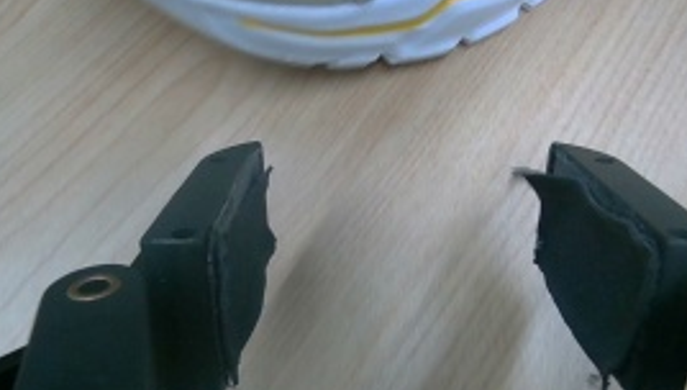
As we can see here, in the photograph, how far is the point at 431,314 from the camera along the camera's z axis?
0.12 meters

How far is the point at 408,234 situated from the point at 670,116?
7.0 centimetres

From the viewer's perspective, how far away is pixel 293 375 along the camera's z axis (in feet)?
0.37

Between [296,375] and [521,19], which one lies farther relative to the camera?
[521,19]

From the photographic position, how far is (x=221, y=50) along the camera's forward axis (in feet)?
0.45

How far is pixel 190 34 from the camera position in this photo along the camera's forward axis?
0.14m

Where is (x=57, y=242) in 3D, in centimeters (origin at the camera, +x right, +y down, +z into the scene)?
(-6.1, 1.0, 12.2)

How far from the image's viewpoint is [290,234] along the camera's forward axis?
0.12 metres

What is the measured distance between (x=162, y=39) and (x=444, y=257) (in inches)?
3.37

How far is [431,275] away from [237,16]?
7.0cm

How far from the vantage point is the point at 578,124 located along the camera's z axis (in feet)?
0.42

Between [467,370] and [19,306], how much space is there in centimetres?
9.3

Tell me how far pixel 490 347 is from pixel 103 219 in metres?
0.09

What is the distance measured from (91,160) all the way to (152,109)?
0.059 ft

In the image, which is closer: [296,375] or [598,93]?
[296,375]

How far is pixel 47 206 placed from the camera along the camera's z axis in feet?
0.41

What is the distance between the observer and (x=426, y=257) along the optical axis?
119mm

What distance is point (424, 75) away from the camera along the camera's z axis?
0.440 feet

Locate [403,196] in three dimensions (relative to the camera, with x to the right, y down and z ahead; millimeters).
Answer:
(14, 0, 124)

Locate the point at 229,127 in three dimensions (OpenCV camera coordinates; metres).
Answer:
(-0.026, -0.016, 0.130)

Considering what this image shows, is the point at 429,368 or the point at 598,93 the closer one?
the point at 429,368
